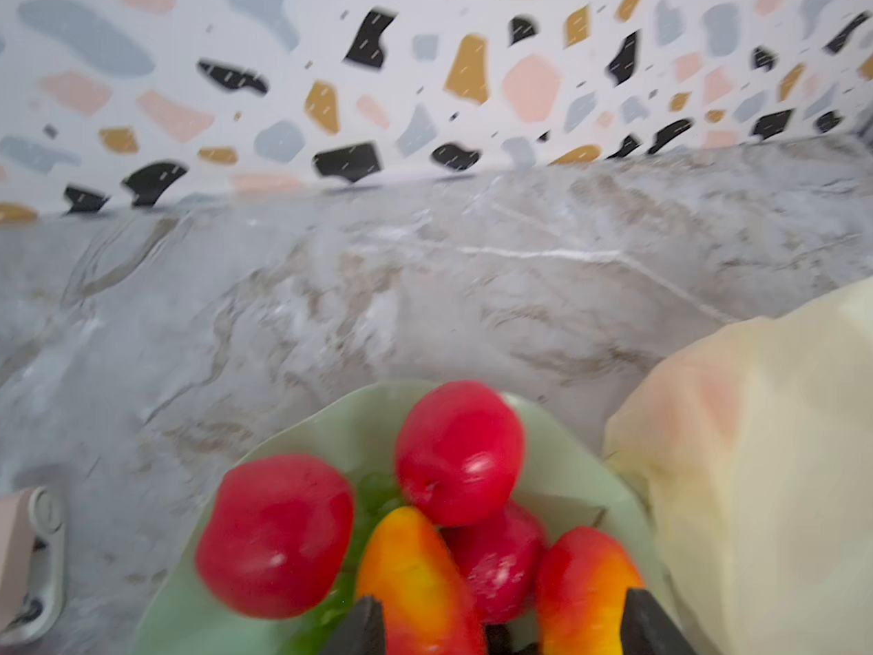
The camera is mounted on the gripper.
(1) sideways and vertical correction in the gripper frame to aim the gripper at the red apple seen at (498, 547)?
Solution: 0.2 centimeters left, 8.6 centimeters down
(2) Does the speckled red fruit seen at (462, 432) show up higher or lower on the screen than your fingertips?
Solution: higher
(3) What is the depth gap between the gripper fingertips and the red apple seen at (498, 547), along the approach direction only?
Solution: approximately 9.3 centimeters
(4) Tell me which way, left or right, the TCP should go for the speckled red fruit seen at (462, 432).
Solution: left
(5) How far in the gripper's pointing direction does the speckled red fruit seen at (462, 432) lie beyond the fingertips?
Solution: approximately 10.1 centimeters
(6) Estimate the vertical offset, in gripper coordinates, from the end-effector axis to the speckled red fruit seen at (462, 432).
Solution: 3.0 centimeters down
